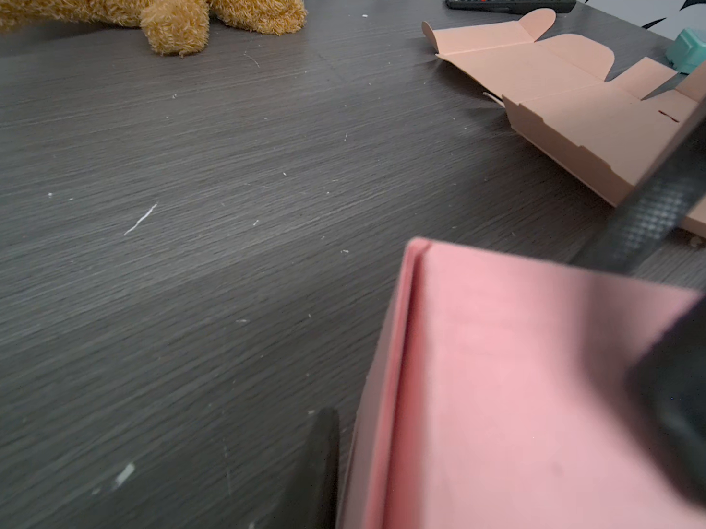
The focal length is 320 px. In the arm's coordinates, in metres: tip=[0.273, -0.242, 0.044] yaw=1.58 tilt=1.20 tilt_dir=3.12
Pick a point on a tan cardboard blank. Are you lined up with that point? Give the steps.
Tan cardboard blank: pixel (591, 121)
Going straight down, the gripper lands at: (347, 457)
Error right in the image ≈ 0.211 m
Error up in the image ≈ 0.238 m
Image right, in the arm's axes = (cos(yaw), sin(yaw)) = (cos(1.58), sin(1.58)) = (-0.009, 1.000)
Image up, in the arm's axes = (-sin(yaw), cos(yaw)) = (-1.000, -0.009)
Move = error right · image right + error up · image up = 0.211 · (-0.009, 1.000) + 0.238 · (-1.000, -0.009) = (-0.240, 0.209) m
Target = tip + move = (0.273, -0.242) + (-0.240, 0.209) = (0.033, -0.033) m
Distance to move = √((-0.240)² + 0.209²) = 0.318 m
Lined up (within 0.02 m)? 0.318 ≥ 0.02, so no
